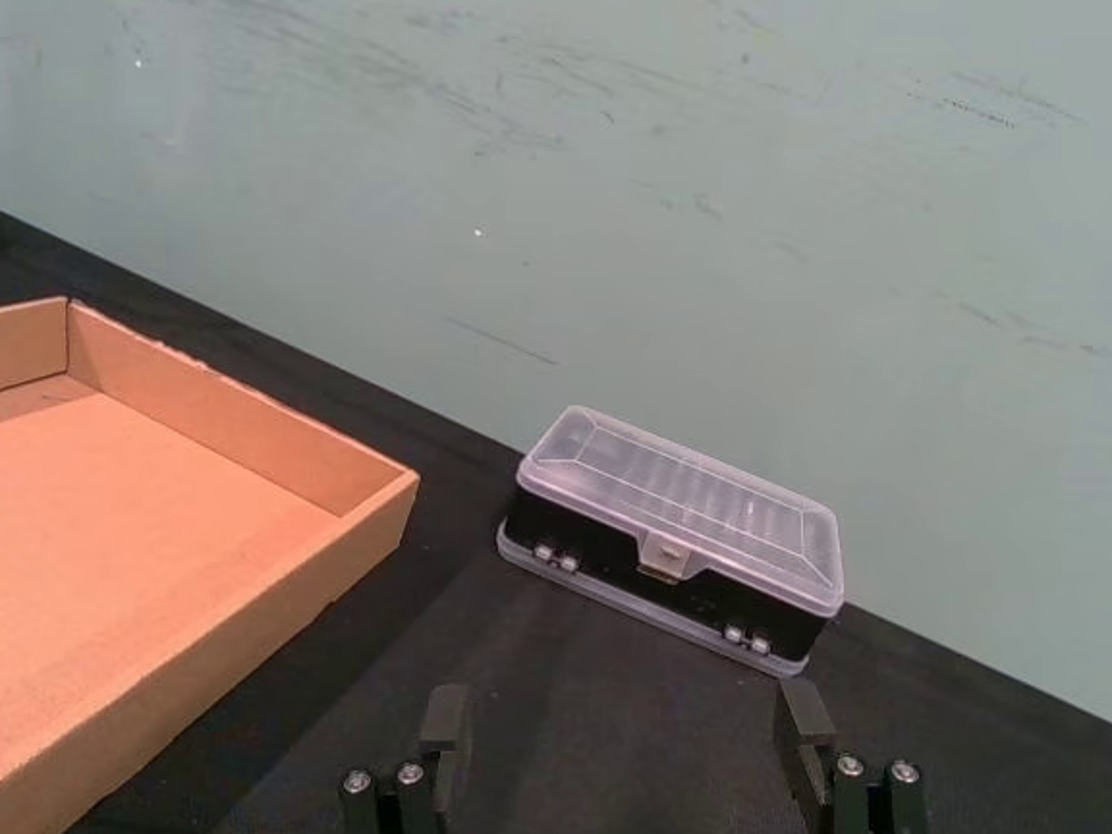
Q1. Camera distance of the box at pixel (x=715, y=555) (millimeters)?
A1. Relative to the camera, the box at pixel (x=715, y=555) sits at a depth of 330 millimeters.

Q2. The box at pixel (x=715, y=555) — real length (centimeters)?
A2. Judging from the image, the box at pixel (x=715, y=555) is about 15.2 centimeters long.

